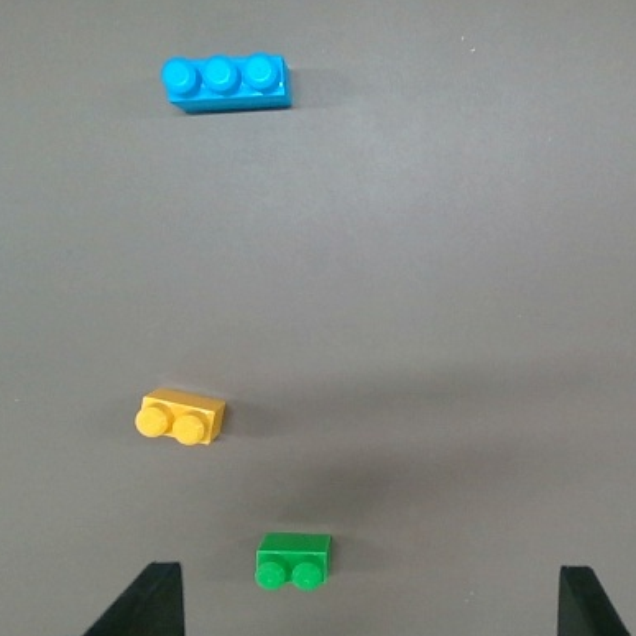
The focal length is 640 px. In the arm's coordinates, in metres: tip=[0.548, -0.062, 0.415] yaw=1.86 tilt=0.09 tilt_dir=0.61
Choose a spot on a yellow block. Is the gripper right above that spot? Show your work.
Yellow block: pixel (183, 416)
Where the gripper would land: (390, 328)
Error right in the picture ≈ -0.176 m
Error up in the picture ≈ -0.063 m
Picture right, in the arm's axes = (cos(yaw), sin(yaw)) = (cos(1.86), sin(1.86)) = (-0.285, 0.958)
Picture up, in the arm's axes = (-sin(yaw), cos(yaw)) = (-0.958, -0.285)
Move = error right × picture right + error up × picture up = -0.176 × (-0.285, 0.958) + (-0.063) × (-0.958, -0.285) = (0.111, -0.151) m
New position = tip + move = (0.548, -0.062) + (0.111, -0.151) = (0.659, -0.213) m
Distance to move = √(0.111² + (-0.151)²) = 0.187 m
Lined up (within 0.02 m)? 0.187 ≥ 0.02, so no
